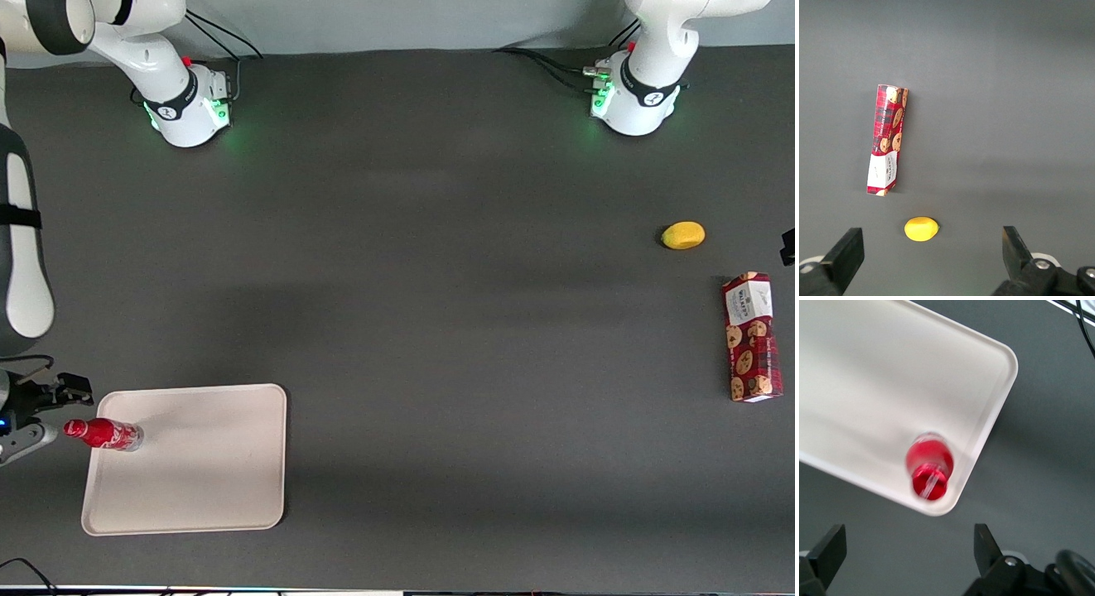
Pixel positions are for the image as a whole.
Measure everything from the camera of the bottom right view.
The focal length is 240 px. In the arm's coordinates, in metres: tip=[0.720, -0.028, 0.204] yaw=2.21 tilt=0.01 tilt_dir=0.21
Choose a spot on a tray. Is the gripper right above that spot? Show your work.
Tray: at (846, 392)
Where the gripper would land: (912, 492)
Error right in the image ≈ -0.099 m
Error up in the image ≈ 0.108 m
Image right, in the arm's axes = (cos(yaw), sin(yaw)) = (cos(2.21), sin(2.21)) = (-0.597, 0.803)
Image up, in the arm's axes = (-sin(yaw), cos(yaw)) = (-0.803, -0.597)
Move = error right × image right + error up × image up = -0.099 × (-0.597, 0.803) + 0.108 × (-0.803, -0.597) = (-0.028, -0.144) m
New position = tip + move = (0.720, -0.028) + (-0.028, -0.144) = (0.692, -0.172) m
Length of the move = √((-0.028)² + (-0.144)²) = 0.147 m
Lined up (within 0.02 m)? 0.147 ≥ 0.02, so no
